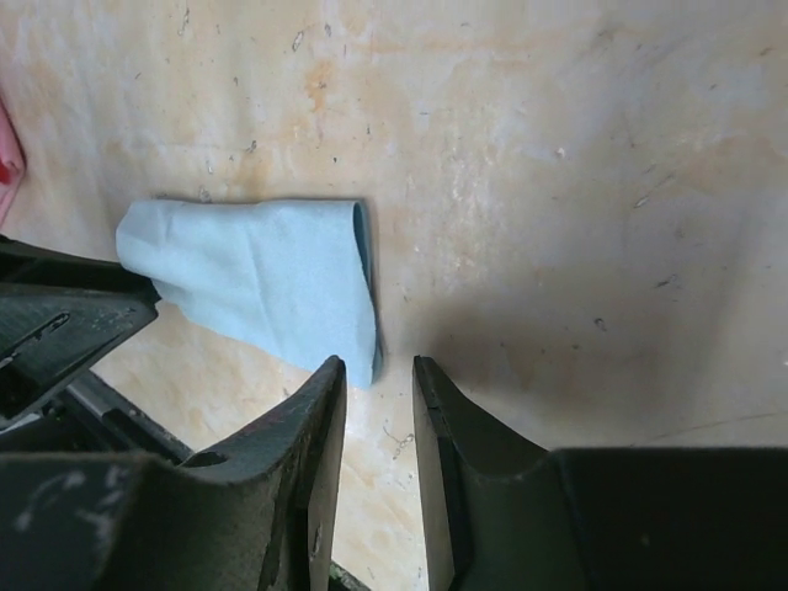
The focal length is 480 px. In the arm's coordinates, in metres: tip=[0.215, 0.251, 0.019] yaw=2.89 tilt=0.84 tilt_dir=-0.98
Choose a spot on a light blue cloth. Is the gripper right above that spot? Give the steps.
Light blue cloth: pixel (272, 273)
Spot straight below the gripper: (403, 353)
Error right in the picture ≈ -0.056 m
Error up in the picture ≈ 0.017 m
Picture right, in the arm's axes = (cos(yaw), sin(yaw)) = (cos(2.89), sin(2.89)) = (-0.969, 0.249)
Picture up, in the arm's axes = (-sin(yaw), cos(yaw)) = (-0.249, -0.969)
Move = error right × picture right + error up × picture up = -0.056 × (-0.969, 0.249) + 0.017 × (-0.249, -0.969) = (0.050, -0.030) m
New position = tip + move = (0.215, 0.251) + (0.050, -0.030) = (0.265, 0.221) m
Distance to move = √(0.050² + (-0.030)²) = 0.058 m
Lined up (within 0.02 m)? 0.058 ≥ 0.02, so no
